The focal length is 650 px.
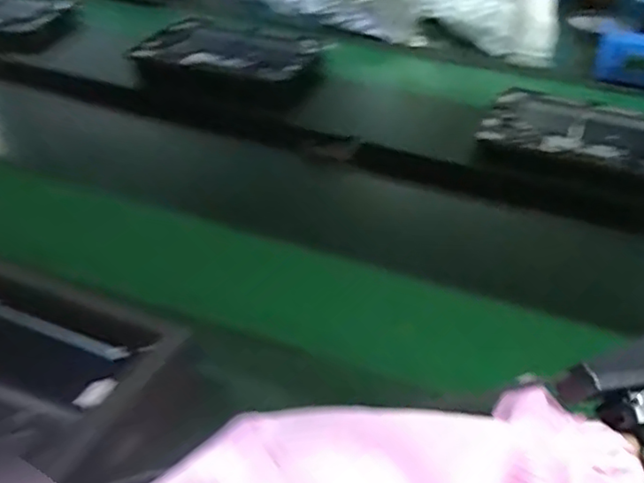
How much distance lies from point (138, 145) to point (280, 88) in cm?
25.9

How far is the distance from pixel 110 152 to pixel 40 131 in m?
0.105

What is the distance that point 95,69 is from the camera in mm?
1070

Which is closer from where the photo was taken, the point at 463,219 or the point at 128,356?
the point at 128,356

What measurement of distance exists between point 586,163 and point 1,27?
98.7cm

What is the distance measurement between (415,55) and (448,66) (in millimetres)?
63

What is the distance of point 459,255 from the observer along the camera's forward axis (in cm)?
91.5

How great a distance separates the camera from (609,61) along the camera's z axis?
0.967 metres

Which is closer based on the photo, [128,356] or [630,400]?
[630,400]

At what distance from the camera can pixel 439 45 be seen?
1.134m

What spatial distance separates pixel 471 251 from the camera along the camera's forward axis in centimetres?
90.7

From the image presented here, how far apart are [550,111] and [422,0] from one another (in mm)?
356

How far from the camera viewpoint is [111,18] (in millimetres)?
1232

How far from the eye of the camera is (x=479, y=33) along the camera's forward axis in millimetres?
1035

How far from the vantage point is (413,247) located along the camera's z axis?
92.7 cm

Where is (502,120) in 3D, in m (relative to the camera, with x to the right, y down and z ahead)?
(0.246, -0.162, 0.856)

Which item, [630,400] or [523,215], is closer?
[630,400]

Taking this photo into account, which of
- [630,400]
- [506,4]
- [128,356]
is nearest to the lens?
[630,400]

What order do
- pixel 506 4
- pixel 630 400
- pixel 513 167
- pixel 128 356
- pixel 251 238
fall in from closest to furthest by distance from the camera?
pixel 630 400 < pixel 128 356 < pixel 513 167 < pixel 251 238 < pixel 506 4

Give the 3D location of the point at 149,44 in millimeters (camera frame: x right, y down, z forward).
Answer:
(-263, -306, 1073)

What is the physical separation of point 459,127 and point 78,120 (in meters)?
0.621

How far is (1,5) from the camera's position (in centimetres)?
124.7

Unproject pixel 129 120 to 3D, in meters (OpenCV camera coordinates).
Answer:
(-0.292, -0.186, 1.070)
